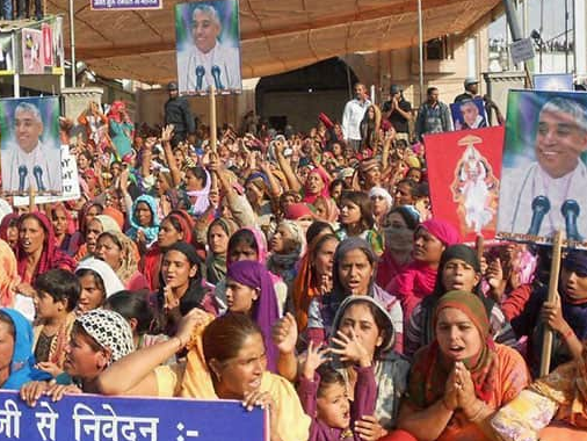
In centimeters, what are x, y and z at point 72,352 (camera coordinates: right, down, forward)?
(-81, 48, 346)

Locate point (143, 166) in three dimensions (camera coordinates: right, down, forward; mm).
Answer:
(-1519, -544, 9446)

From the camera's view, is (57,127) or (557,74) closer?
(57,127)

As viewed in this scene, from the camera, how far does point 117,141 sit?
12348 millimetres

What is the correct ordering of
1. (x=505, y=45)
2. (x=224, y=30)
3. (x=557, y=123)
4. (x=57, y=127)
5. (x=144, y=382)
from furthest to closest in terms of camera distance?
(x=505, y=45) > (x=224, y=30) > (x=57, y=127) > (x=557, y=123) > (x=144, y=382)

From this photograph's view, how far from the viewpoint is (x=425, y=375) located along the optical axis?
11.4 ft

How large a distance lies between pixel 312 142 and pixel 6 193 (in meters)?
6.08

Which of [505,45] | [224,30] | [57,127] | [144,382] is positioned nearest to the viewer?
[144,382]

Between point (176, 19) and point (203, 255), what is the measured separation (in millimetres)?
3866

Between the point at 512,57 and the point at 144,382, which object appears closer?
the point at 144,382

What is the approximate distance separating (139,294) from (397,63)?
23515mm

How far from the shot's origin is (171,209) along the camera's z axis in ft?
23.8

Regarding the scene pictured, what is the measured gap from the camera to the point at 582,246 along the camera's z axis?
377 cm

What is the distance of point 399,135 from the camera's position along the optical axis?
504 inches

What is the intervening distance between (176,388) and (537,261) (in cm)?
224

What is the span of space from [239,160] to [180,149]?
4.25ft

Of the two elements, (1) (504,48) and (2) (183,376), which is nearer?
(2) (183,376)

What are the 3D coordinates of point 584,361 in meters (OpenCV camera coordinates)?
(0.94, 0.45, 3.16)

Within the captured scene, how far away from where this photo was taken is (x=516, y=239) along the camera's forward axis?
3871 mm

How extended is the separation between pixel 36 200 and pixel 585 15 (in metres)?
14.1

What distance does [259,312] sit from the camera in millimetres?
4225

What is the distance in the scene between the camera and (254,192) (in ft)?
25.0

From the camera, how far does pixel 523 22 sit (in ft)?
50.0
